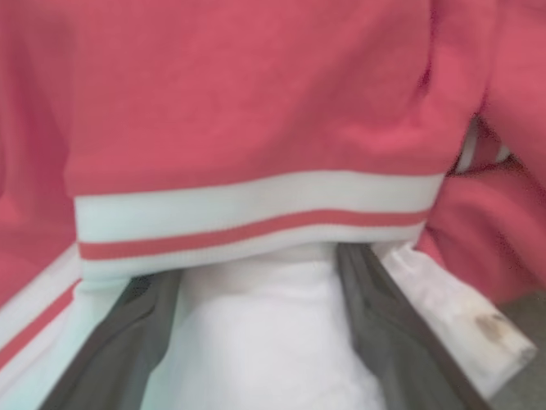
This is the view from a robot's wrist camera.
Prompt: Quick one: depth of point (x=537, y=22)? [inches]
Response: 3.3 inches

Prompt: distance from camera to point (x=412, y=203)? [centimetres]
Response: 8.9 centimetres

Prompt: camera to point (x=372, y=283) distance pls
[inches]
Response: 3.3 inches

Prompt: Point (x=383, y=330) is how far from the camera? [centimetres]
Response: 7.5 centimetres

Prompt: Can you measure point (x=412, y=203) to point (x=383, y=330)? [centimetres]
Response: 2.9 centimetres

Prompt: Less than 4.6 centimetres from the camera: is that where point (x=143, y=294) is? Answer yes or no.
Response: no

